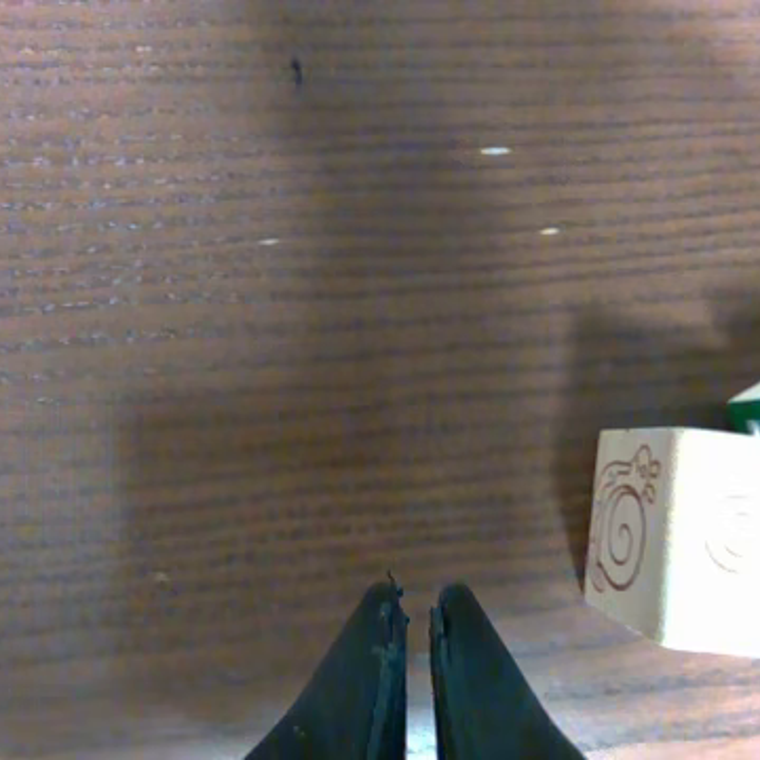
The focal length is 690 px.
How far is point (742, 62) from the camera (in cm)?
13.5
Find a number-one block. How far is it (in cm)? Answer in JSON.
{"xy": [725, 507], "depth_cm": 9.4}
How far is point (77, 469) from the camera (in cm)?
11.0
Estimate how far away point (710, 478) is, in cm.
9.4
